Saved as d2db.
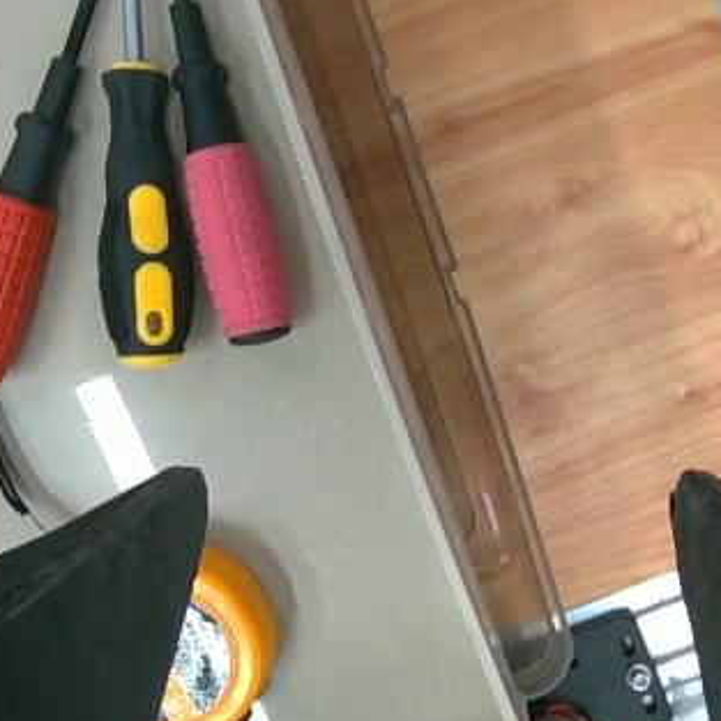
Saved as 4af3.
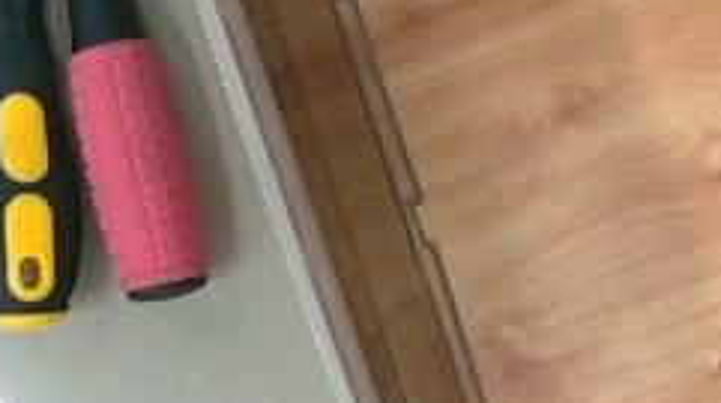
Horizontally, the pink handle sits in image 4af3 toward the left.
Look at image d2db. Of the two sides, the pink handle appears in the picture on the left.
